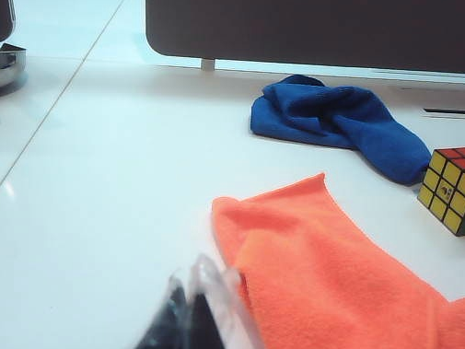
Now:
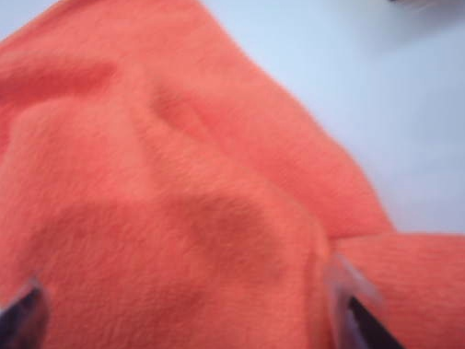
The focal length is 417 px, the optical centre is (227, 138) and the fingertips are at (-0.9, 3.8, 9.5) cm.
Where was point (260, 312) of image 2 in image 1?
[397, 321]
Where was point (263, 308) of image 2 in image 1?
[398, 322]
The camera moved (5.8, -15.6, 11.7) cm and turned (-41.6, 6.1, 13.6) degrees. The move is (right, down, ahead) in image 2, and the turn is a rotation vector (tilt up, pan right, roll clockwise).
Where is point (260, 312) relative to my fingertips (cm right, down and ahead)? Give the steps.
Match in image 1: (397, 321)
Lens distortion: small
With the camera's turn undone = (397, 321) rotated by (41.6, -6.1, -13.6) degrees = (345, -34)
Shift in y = -34 - 312 = -346 px
Pixels from centre = -34 - 138 = -172 px
Depth = (focal length · move down - pixels from centre · move ahead) / shift = (417 · (-15.6) - (-172) · 11.7) / (-346) = (-6505.2 - (-2012.4)) / (-346) = -4492.8 / (-346) = 13.0 cm
Right of the camera = (x - centre x) · depth / focal length = (260 - 227) · 13.0 / 417 = 1.0 cm
Down from the camera = (y - centre y) · depth / focal length = (312 - 138) · 13.0 / 417 = 5.4 cm
Offset = (right, down, depth) - fingertips = (1.0, 5.4, 13.0) - (-0.9, 3.8, 9.5) = (1.9, 1.6, 3.5) cm
If I closed now, would that point be between the fingertips? no
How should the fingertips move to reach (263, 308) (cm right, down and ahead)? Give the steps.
Match in image 1: (398, 322)
Lens distortion: small
With the camera's turn undone = (398, 322) rotated by (41.6, -6.1, -13.6) degrees = (346, -33)
Shift in y = -33 - 308 = -341 px
Pixels from centre = -33 - 138 = -171 px
Depth = (focal length · move down - pixels from centre · move ahead) / shift = (417 · (-15.6) - (-171) · 11.7) / (-341) = (-6505.2 - (-2000.7)) / (-341) = -4504.5 / (-341) = 13.2 cm
Right of the camera = (x - centre x) · depth / focal length = (263 - 227) · 13.2 / 417 = 1.1 cm
Down from the camera = (y - centre y) · depth / focal length = (308 - 138) · 13.2 / 417 = 5.4 cm
Offset = (right, down, depth) - fingertips = (1.1, 5.4, 13.2) - (-0.9, 3.8, 9.5) = (2.0, 1.6, 3.7) cm
If I closed now, would that point be between the fingertips? no
